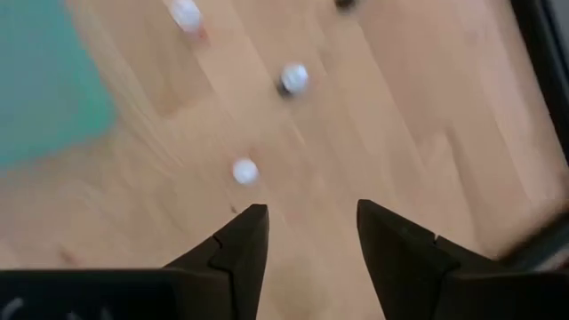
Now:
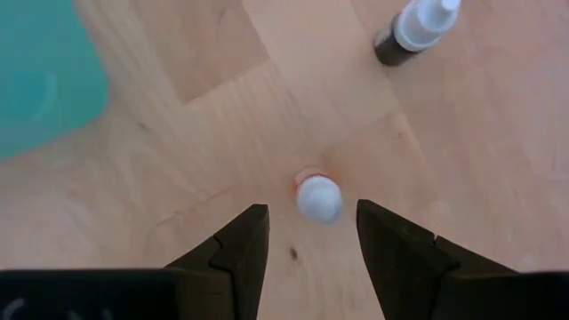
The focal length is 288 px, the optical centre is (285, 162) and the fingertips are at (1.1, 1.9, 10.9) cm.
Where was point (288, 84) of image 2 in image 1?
[227, 107]
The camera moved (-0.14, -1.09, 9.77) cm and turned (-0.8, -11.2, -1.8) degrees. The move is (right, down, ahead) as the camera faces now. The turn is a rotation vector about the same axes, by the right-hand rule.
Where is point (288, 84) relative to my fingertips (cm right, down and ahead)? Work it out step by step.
Same point in image 1: (227, 107)
Lens distortion: small
Corrected for the turn = (227, 107) rotated by (0.8, 11.2, 1.8) degrees = (286, 103)
Shift in y = 103 - 84 = 19 px
Pixels from centre = 103 - 162 = -59 px
Depth = (focal length · move down - pixels from centre · move ahead) / shift = (288 · (-1.09) - (-59) · 9.77) / 19 = (-313.92 - (-576.43)) / 19 = 262.51 / 19 = 13.8 cm
Right of the camera = (x - centre x) · depth / focal length = (288 - 285) · 13.8 / 288 = 0.1 cm
Down from the camera = (y - centre y) · depth / focal length = (84 - 162) · 13.8 / 288 = -3.7 cm
Offset = (right, down, depth) - fingertips = (0.1, -3.7, 13.8) - (1.1, 1.9, 10.9) = (-1.0, -5.6, 2.9) cm
Would closing now pinch that exact spot? no
